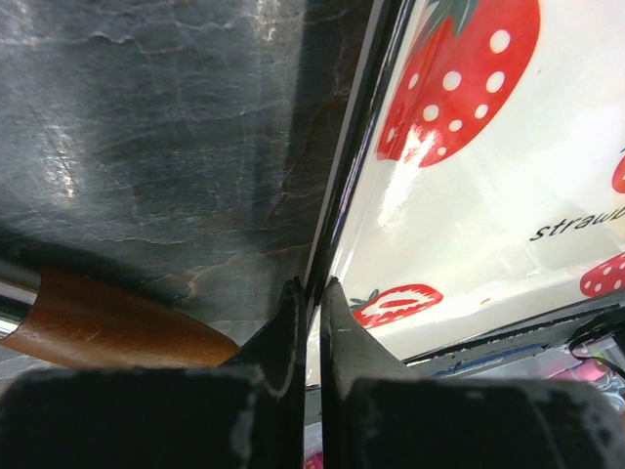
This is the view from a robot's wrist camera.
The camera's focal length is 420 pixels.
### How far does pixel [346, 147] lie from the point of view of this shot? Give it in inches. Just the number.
4.3

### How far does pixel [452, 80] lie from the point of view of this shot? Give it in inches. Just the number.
4.0

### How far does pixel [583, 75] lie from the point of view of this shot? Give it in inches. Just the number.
4.6

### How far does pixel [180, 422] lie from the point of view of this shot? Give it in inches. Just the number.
1.2

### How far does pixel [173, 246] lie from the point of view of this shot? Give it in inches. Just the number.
4.8

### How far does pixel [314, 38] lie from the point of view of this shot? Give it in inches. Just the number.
3.3

